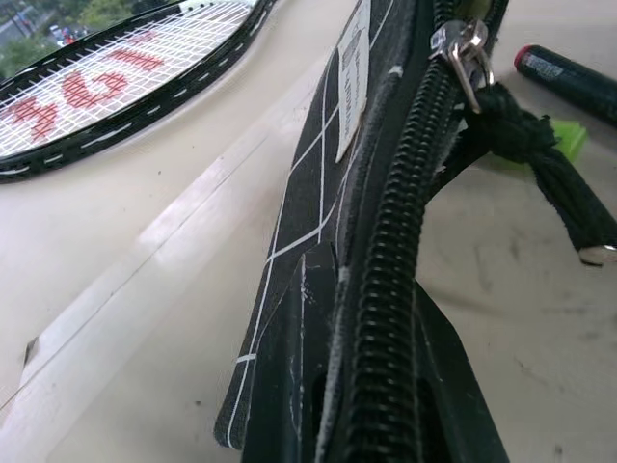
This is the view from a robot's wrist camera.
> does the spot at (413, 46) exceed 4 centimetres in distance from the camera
Yes.
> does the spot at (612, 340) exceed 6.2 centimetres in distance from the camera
Yes.
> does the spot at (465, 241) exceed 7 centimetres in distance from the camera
Yes.
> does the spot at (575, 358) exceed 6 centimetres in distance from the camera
Yes.
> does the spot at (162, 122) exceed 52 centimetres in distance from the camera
No.
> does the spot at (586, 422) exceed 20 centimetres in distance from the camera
No.
